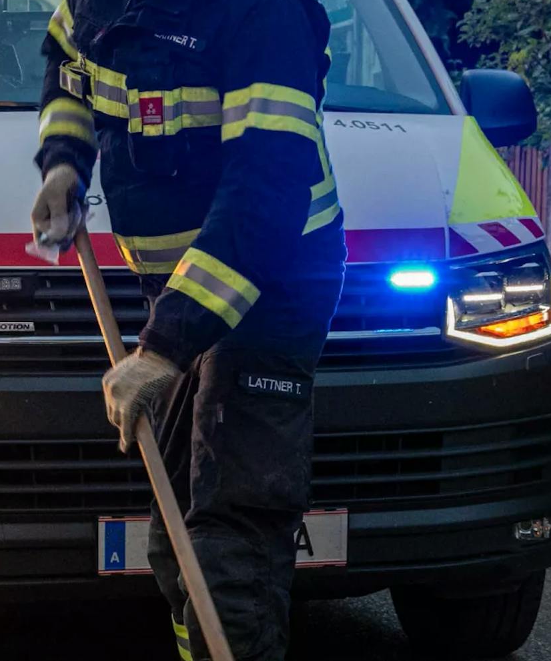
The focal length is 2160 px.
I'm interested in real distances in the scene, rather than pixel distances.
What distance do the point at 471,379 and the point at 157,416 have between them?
99 cm

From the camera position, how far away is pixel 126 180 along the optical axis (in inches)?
170

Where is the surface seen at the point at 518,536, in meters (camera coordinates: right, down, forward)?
(0.61, 0.52, 5.43)

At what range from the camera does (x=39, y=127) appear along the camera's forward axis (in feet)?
16.7

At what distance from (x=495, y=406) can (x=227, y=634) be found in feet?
4.39

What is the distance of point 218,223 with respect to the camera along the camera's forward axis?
3997mm

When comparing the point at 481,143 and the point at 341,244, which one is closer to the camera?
the point at 341,244

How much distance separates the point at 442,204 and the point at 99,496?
1.13 metres

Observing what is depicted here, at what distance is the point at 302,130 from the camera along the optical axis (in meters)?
4.08

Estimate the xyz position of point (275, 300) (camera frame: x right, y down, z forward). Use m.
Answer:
(0.00, -0.06, 4.30)

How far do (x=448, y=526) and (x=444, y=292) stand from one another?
0.57 meters

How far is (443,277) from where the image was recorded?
529 cm

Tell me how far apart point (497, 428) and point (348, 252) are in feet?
1.96

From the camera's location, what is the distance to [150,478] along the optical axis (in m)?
4.40

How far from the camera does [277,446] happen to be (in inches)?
172

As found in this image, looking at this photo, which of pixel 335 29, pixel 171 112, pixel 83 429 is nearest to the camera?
pixel 171 112

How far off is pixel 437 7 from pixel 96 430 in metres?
17.8

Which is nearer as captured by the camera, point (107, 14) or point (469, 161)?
point (107, 14)

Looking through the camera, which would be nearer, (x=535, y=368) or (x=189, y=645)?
(x=189, y=645)

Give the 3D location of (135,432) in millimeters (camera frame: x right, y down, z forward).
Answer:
(-255, 186, 3933)

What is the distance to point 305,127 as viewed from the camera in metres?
4.09

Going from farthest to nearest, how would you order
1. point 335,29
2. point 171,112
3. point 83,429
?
point 335,29 → point 83,429 → point 171,112

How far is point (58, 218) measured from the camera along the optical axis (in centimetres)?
452
